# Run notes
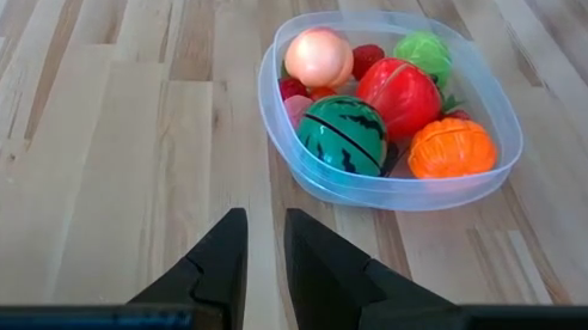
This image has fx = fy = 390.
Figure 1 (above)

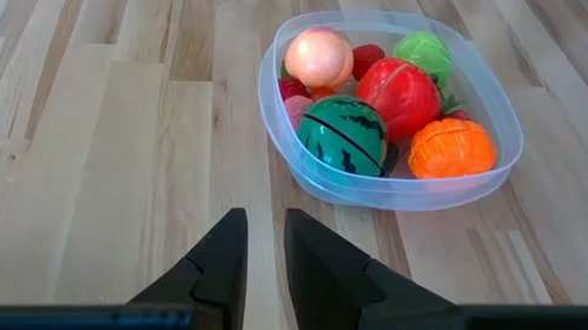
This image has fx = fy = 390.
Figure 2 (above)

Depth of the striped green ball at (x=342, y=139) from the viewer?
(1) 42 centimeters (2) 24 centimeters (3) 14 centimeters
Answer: (2)
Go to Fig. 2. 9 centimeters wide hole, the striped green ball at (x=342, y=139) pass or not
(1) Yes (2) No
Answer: (1)
